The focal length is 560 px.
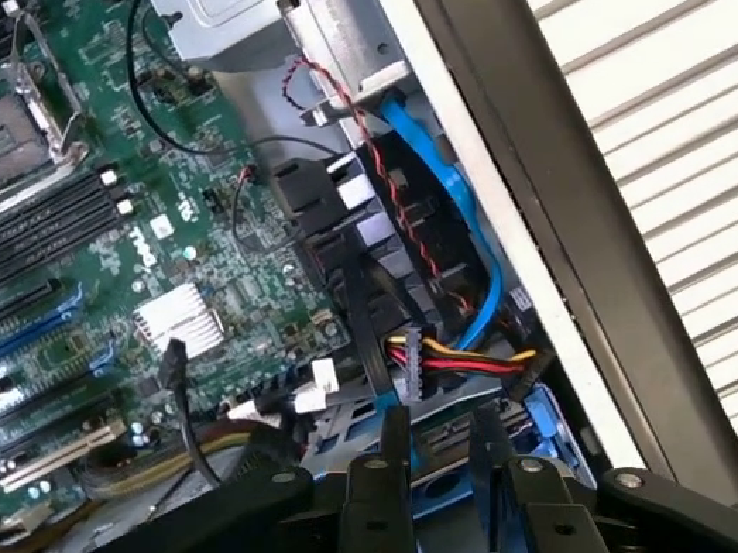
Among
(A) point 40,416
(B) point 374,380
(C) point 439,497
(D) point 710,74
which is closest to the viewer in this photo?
(B) point 374,380

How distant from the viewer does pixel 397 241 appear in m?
0.27

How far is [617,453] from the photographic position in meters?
0.20

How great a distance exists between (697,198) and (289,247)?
0.27m

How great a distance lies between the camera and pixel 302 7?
264 millimetres

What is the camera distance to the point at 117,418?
38.1 centimetres

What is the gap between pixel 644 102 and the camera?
0.35 metres

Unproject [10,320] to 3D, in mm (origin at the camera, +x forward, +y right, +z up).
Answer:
(380, -238, -30)

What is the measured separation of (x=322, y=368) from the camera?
1.008 ft

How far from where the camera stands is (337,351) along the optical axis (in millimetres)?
352

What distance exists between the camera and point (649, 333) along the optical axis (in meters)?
0.20

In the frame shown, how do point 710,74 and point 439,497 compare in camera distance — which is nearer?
point 439,497

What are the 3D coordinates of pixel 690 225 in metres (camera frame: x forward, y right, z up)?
(0.360, 0.217, 0.035)

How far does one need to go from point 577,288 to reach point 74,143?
0.33 meters

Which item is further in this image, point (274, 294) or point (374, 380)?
point (274, 294)

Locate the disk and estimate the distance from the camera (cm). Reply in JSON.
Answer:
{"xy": [445, 495], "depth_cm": 25.6}

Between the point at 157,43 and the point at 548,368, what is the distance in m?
0.30

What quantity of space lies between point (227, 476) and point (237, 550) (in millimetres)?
237
